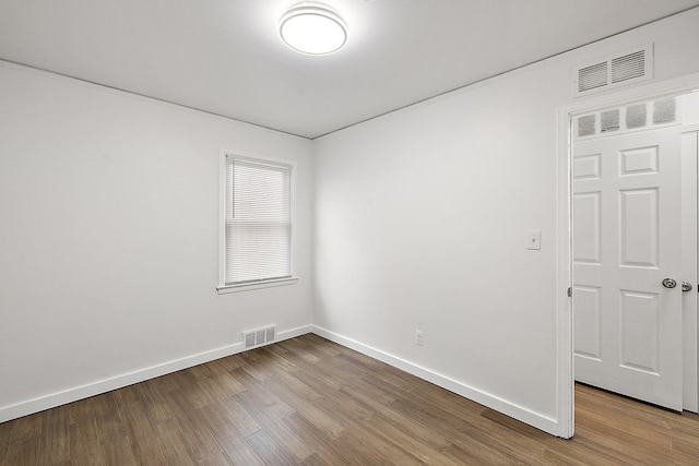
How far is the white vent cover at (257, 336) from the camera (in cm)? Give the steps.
Endpoints: (243, 341), (275, 333)
Real size: about 39.1 cm
Size in pixels = sqrt((275 - 243)^2 + (341 - 333)^2) = 33 px
Focal length: about 310 px
Depth = focal length * real size / size in pixels = 310 * 39.1 / 33 = 367.3 cm
